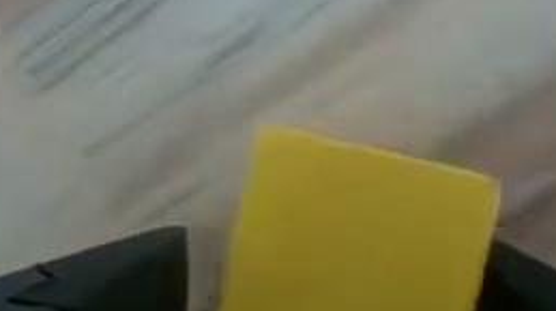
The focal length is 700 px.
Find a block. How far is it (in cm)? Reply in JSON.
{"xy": [363, 228], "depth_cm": 8.5}
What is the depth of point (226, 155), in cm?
11.9
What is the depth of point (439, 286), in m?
0.084
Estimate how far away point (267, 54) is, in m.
0.118
